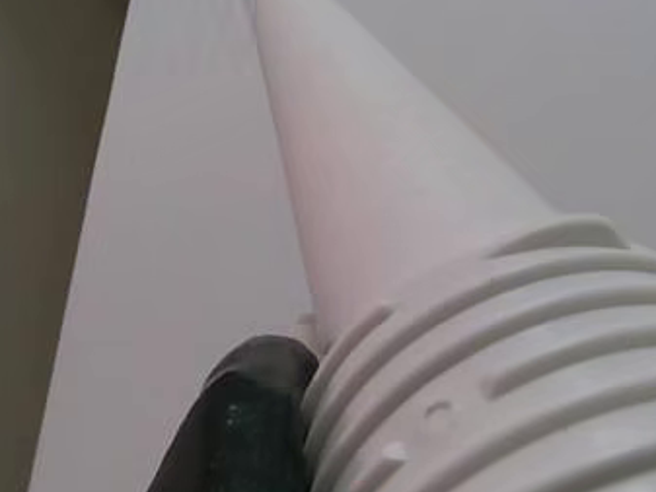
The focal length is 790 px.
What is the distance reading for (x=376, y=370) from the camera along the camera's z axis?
0.066 meters

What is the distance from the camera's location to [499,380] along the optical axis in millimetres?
58

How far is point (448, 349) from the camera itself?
0.200 feet

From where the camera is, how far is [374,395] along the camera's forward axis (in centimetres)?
6.4

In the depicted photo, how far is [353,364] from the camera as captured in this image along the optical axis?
6.8 centimetres

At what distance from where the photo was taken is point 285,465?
6.1 cm

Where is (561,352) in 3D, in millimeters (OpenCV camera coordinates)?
(17, 8, 58)

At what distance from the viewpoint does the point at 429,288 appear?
66mm

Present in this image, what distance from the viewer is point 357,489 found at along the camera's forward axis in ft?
0.201

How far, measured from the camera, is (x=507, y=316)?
0.061m
